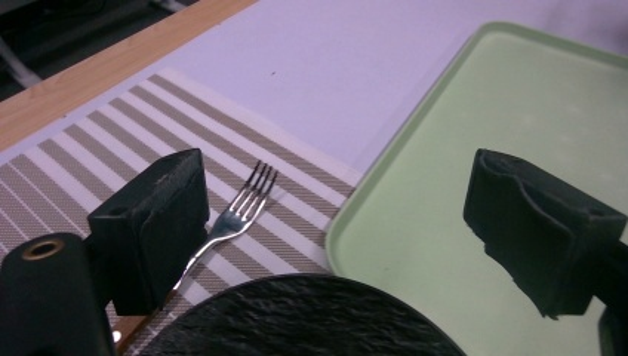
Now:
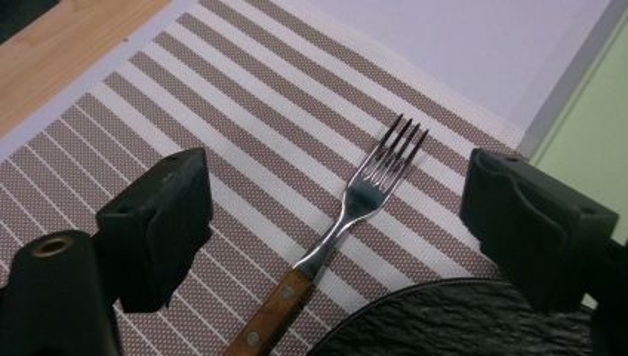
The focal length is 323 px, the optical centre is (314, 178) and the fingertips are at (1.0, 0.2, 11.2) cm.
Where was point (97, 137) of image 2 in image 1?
[22, 188]
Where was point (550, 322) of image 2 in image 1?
[354, 305]
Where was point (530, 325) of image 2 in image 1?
[340, 309]
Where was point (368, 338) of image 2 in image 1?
[207, 326]
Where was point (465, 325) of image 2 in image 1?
[290, 313]
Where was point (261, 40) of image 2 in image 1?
[172, 116]
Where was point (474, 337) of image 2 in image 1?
[297, 322]
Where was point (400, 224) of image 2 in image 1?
[258, 244]
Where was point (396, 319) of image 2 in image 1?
[232, 309]
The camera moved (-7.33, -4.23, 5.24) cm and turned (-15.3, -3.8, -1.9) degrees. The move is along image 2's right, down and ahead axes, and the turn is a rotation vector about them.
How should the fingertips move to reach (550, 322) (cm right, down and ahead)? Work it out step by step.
Match in image 1: (354, 305)
Lens distortion: small
With the camera's turn undone = (354, 305) rotated by (15.3, 3.8, 1.9) degrees = (370, 215)
Disparity in x = 370 - 550 = -180 px
Pixels from centre = 370 - 314 = 56 px
Depth = (focal length * move right - pixels from centre * move ahead) / disparity = (323 * (-7.33) - 56 * 5.24) / (-180) = (-2367.59 - 293.44) / (-180) = -2661.03 / (-180) = 14.8 cm
Right of the camera: about 11.0 cm
Down from the camera: about 6.7 cm
From the fingertips = (right, down, depth) - fingertips = (11.0, 6.7, 14.8) - (1.0, 0.2, 11.2) = (10.0, 6.5, 3.6) cm
Would closing now pinch that exact spot? no
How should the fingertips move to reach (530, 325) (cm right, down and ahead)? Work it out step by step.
Match in image 1: (340, 309)
Lens distortion: small
With the camera's turn undone = (340, 309) rotated by (15.3, 3.8, 1.9) degrees = (357, 218)
Disparity in x = 357 - 530 = -173 px
Pixels from centre = 357 - 314 = 43 px
Depth = (focal length * move right - pixels from centre * move ahead) / disparity = (323 * (-7.33) - 43 * 5.24) / (-173) = (-2367.59 - 225.32) / (-173) = -2592.91 / (-173) = 15.0 cm
Right of the camera: about 10.2 cm
Down from the camera: about 6.9 cm
From the fingertips = (right, down, depth) - fingertips = (10.2, 6.9, 15.0) - (1.0, 0.2, 11.2) = (9.2, 6.7, 3.8) cm
Would closing now pinch that exact spot? no
